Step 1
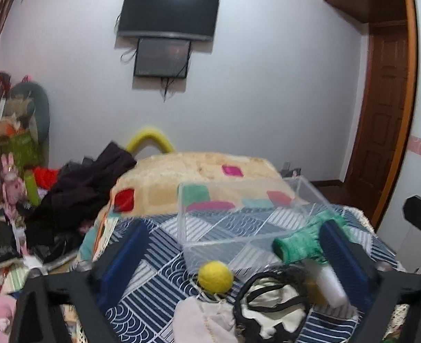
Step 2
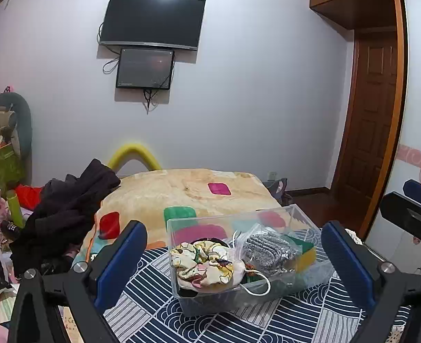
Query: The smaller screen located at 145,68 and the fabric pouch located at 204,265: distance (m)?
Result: 1.405 m
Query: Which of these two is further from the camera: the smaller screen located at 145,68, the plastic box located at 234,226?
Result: The smaller screen
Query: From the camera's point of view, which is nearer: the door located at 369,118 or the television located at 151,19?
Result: The television
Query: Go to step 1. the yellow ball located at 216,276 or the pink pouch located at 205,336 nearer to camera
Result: The pink pouch
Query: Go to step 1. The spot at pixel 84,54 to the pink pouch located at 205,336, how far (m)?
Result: 1.773 m
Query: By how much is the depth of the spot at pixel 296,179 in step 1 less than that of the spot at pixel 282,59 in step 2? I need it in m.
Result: 1.192 m
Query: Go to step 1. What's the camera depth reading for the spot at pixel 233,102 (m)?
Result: 1.636 m
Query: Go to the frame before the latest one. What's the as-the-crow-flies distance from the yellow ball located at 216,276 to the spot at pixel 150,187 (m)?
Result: 0.476 m
